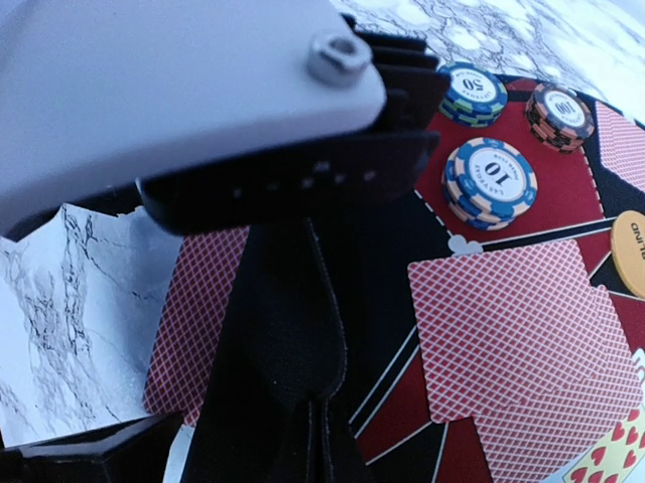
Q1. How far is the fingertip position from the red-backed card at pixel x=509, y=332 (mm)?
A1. 82 mm

